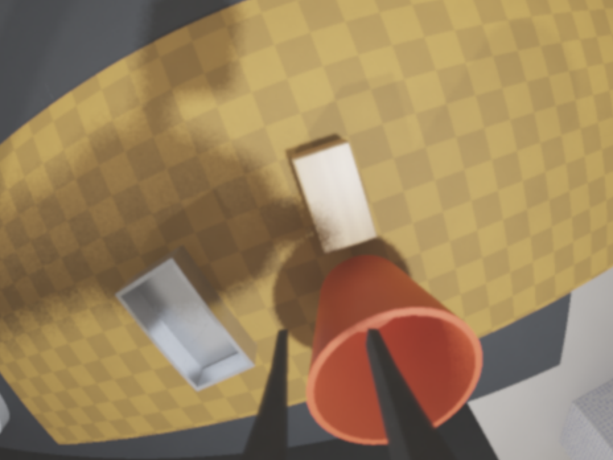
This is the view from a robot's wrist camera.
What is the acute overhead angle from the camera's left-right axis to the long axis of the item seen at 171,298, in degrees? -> ~60°
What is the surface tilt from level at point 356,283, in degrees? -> ~82°
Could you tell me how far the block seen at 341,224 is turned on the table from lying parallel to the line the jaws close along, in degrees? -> ~71°
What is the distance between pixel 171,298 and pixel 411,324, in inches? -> ~6 in
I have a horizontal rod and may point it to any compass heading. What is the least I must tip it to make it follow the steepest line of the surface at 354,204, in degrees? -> ~0°
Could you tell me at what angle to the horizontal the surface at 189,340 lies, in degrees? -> ~1°
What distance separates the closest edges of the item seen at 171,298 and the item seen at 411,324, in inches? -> ~2 in
